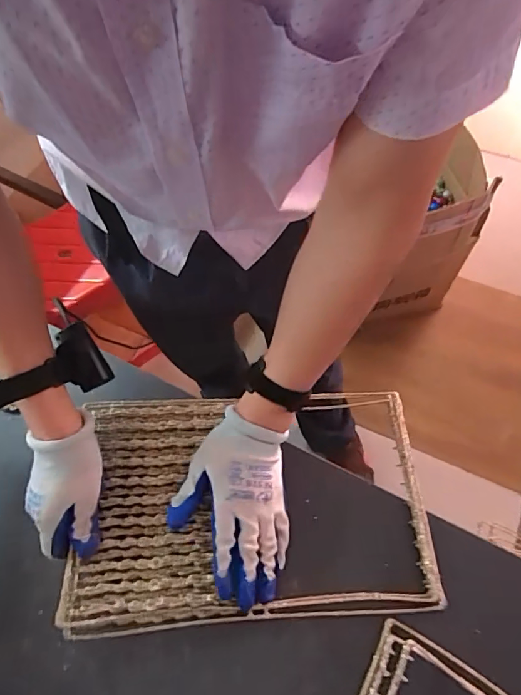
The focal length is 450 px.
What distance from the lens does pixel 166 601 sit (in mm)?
430

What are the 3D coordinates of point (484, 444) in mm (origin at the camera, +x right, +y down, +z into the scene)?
(600, 259, 1212)

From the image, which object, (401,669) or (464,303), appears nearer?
(401,669)

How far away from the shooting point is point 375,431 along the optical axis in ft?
3.76

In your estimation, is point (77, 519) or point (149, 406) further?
point (149, 406)

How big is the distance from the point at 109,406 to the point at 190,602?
221mm

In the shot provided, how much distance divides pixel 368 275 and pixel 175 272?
0.979 feet

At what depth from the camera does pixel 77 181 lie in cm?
52.3

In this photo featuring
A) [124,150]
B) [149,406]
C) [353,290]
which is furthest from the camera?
[149,406]

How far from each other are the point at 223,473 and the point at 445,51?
373 mm

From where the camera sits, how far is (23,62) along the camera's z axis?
0.23m

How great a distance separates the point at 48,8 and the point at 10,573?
524 millimetres

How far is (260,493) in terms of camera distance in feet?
1.47

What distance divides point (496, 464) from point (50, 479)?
1.13 m

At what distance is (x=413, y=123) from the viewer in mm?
254

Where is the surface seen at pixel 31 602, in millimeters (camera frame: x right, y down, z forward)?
(-240, 267, 474)

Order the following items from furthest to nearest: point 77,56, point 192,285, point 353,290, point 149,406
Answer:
point 192,285, point 149,406, point 353,290, point 77,56

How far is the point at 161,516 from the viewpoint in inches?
18.38

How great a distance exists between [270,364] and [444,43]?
28.4cm

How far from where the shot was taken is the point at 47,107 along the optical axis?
25.9 cm

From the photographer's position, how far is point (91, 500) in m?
0.44

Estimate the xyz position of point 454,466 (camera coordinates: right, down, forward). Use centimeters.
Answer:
(52.4, 32.0, 122.1)

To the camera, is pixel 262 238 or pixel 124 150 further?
pixel 262 238
